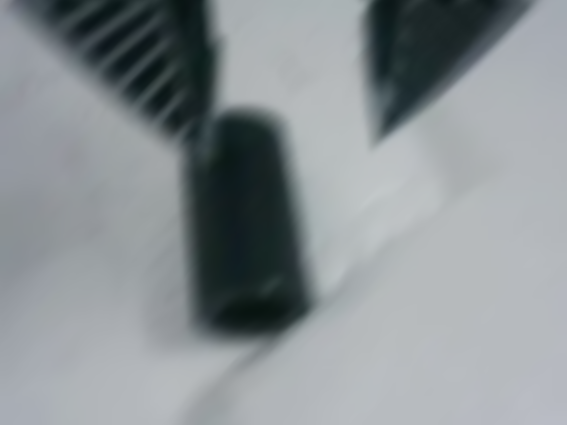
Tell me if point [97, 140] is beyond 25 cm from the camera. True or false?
False.
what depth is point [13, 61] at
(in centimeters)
13.0 cm.
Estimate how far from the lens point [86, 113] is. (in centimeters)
13.6 cm.
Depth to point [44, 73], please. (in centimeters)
13.1 cm.
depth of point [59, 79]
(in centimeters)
13.2 cm.
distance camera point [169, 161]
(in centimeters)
14.3 cm.
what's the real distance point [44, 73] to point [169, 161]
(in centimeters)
4.8 cm.
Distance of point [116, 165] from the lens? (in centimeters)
14.4 cm.
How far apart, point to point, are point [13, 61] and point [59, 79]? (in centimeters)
1.5 cm.
